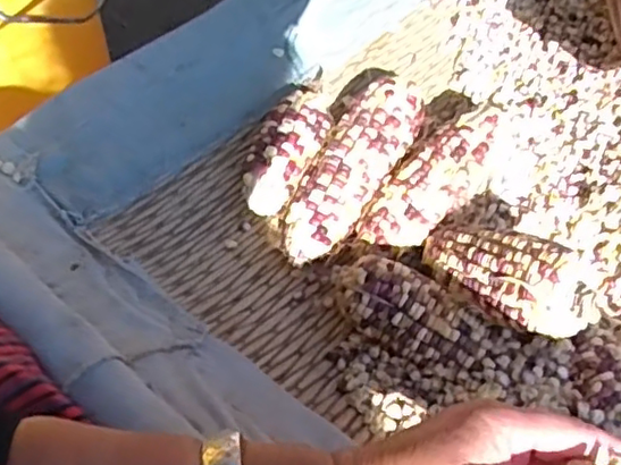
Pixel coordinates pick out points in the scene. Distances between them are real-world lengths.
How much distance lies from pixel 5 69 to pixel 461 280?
15.28 inches

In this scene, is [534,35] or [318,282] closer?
[318,282]

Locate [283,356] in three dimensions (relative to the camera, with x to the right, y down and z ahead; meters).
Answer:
(-0.017, 0.077, 0.424)

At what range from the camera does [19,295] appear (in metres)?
0.39

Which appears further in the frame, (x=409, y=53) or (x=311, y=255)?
(x=409, y=53)

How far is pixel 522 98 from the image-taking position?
0.53 meters

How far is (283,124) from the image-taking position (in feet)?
1.54

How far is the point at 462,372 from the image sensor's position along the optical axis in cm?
39.9

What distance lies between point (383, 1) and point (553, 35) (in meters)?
0.14

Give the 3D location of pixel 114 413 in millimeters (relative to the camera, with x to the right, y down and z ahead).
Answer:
(-97, 89, 342)

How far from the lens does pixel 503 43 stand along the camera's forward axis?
55.9 cm

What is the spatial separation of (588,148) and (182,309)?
305 millimetres

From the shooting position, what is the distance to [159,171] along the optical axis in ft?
1.60

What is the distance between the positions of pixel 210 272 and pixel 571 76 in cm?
31.0

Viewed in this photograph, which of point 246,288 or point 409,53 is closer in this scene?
point 246,288

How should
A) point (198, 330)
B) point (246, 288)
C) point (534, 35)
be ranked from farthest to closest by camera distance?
point (534, 35) → point (246, 288) → point (198, 330)

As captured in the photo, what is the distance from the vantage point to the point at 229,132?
1.688ft

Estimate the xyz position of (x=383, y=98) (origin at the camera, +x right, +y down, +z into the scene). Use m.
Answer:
(0.051, -0.095, 0.481)

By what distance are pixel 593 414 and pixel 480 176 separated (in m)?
0.17

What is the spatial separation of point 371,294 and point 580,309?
118 mm

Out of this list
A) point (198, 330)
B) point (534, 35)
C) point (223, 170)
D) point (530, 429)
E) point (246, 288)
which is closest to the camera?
point (530, 429)

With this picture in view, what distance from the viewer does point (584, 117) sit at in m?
0.50

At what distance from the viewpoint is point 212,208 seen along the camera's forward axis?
0.48 metres
